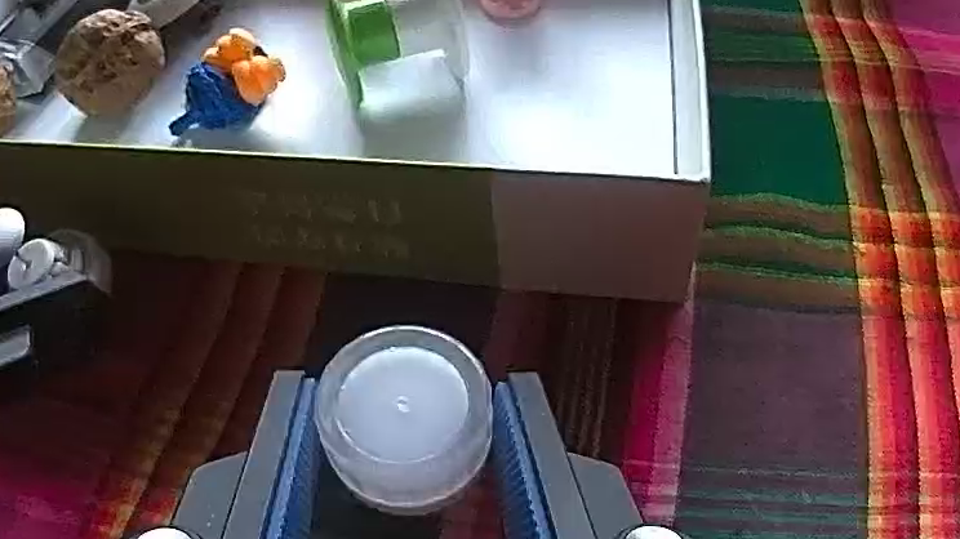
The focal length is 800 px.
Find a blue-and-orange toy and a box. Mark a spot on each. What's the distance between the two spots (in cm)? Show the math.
Blue-and-orange toy: pixel (234, 80), depth ≈ 19.4 cm
Box: pixel (570, 173), depth ≈ 12.8 cm
Offset in the image plane ≈ 7.3 cm
Depth offset = 19.4 - 12.8 = 6.6 cm
Distance = √(offset in the image plane² + depth offset²) = √(7.3² + 6.6²) = 9.8 cm
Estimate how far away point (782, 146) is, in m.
0.173
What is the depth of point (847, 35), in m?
0.196
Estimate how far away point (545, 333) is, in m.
0.151
